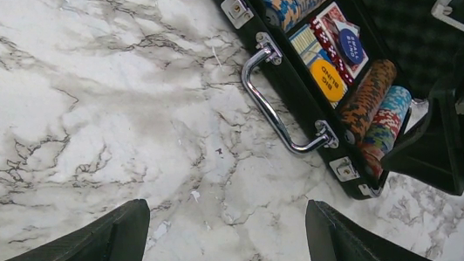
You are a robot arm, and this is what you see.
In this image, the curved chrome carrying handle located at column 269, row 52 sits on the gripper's right.
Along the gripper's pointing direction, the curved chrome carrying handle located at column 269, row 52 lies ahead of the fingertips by 20.8 cm.
